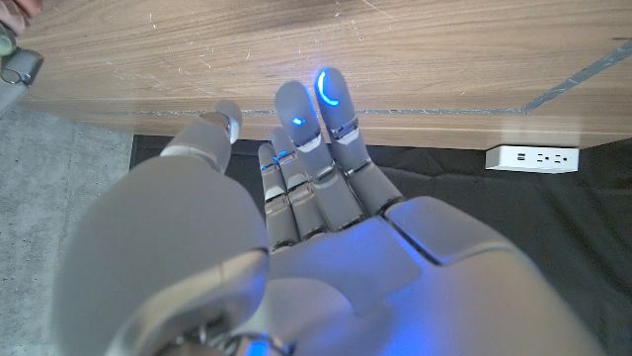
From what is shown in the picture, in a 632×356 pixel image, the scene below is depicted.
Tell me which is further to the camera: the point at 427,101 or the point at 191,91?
the point at 191,91

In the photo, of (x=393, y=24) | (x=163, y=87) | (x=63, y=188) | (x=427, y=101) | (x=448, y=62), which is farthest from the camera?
(x=63, y=188)

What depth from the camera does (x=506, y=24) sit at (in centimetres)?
18.0

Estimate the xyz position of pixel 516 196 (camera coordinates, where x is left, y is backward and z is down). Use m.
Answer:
(-0.511, -0.548, 0.030)

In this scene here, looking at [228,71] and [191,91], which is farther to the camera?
[191,91]

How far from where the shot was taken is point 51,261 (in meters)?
0.771

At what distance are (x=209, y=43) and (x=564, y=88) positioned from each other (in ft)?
1.359

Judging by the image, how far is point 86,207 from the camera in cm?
84.4

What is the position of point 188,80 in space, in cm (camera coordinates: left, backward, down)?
(19.6, -35.2, -15.0)

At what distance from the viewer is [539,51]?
0.206 m

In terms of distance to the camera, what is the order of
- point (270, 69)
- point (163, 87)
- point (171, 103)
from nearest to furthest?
point (270, 69), point (163, 87), point (171, 103)

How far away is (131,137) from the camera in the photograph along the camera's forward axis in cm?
96.8

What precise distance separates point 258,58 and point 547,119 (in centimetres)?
44.5

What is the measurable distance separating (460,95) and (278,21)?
25.7 cm

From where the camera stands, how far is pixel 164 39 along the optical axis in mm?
252

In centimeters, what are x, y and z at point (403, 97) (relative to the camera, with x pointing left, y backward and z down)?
(-13.7, -32.9, -11.7)

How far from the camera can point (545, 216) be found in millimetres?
530

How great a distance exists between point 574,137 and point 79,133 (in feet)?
4.557

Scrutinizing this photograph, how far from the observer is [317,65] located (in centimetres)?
27.1

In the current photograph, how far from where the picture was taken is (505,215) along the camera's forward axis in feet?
1.811

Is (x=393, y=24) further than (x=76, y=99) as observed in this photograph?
No

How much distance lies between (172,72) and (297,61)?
0.203m

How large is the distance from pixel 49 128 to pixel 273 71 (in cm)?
92.0
